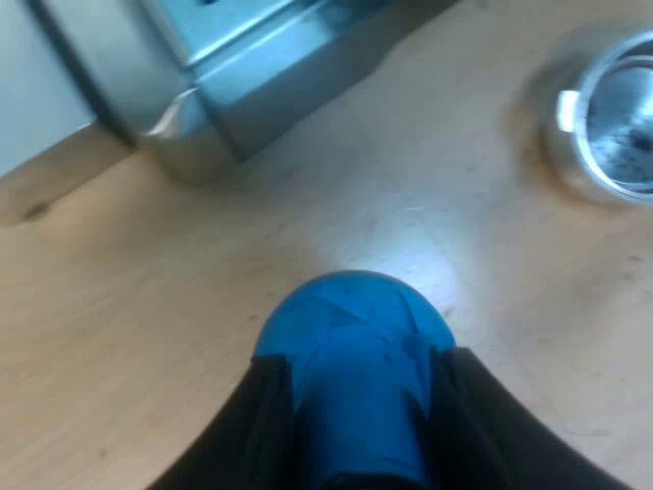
Could you estimate how far pixel (636, 167) is from the camera?
A. 14.1 inches
B. 5.9 inches
C. 9.1 inches
D. 21.7 inches

C. 9.1 inches

Depth estimate for pixel (229, 77), please.
A. 7.0 inches
B. 3.4 inches
C. 14.5 inches
D. 1.7 inches

A. 7.0 inches

What is the distance between the camera and pixel (509, 405)?
A. 3.6 inches
B. 7.0 inches

A. 3.6 inches

